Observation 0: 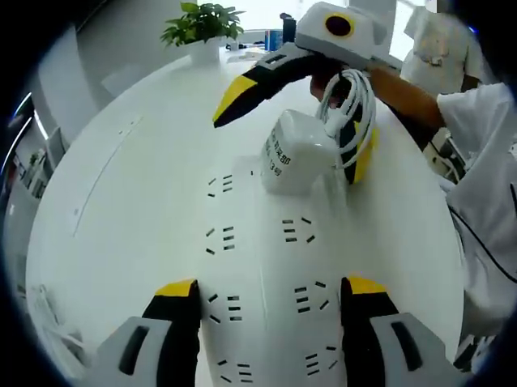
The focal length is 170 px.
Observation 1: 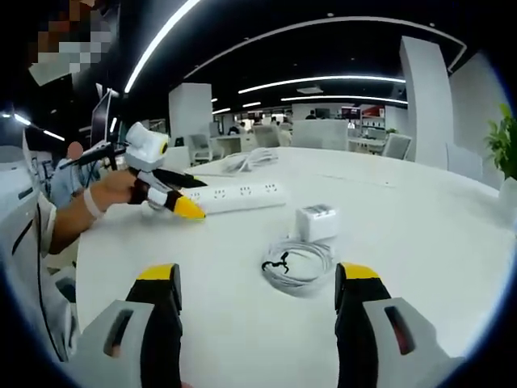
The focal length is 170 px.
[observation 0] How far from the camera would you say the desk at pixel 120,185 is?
Roughly 19.2 centimetres.
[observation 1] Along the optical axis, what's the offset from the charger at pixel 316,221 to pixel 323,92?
Roughly 412.9 centimetres.
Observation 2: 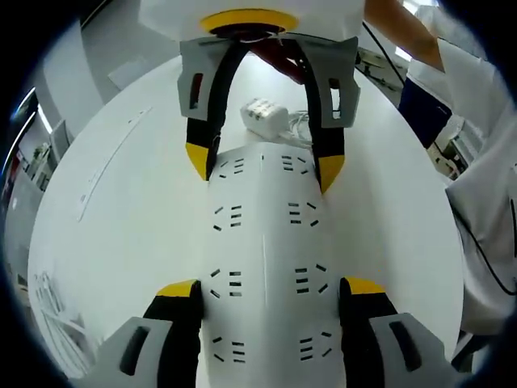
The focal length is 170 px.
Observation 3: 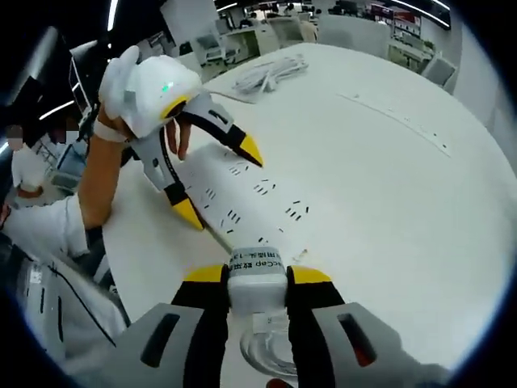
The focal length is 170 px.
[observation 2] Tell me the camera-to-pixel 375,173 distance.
Roughly 17.4 centimetres.
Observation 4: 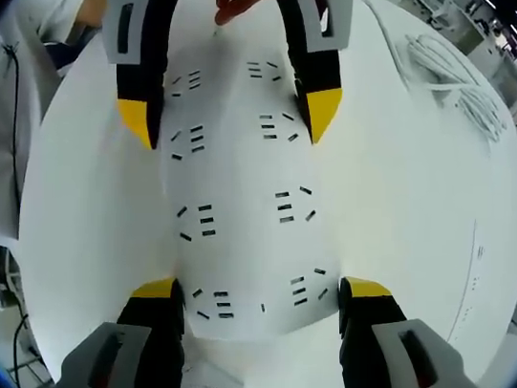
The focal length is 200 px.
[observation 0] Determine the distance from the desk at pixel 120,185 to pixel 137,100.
Roughly 45.3 centimetres.
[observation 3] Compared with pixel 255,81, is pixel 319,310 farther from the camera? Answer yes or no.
No.
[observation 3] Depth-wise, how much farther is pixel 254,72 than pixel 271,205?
Roughly 19.9 centimetres.
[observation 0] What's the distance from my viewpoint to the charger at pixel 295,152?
Roughly 9.6 centimetres.
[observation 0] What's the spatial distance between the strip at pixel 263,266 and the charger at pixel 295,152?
Roughly 6.9 centimetres.
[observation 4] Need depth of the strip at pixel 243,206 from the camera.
Roughly 10.5 centimetres.
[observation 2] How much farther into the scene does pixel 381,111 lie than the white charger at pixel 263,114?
Roughly 9.2 centimetres.
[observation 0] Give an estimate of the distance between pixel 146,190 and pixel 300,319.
Roughly 20.8 centimetres.
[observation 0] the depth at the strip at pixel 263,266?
Roughly 9.2 centimetres.
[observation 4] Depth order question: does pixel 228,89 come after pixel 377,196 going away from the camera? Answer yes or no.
No.
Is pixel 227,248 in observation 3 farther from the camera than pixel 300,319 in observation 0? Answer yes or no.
Yes.
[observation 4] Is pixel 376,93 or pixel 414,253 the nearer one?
Pixel 414,253.
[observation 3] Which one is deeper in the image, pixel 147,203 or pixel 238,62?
Pixel 238,62.
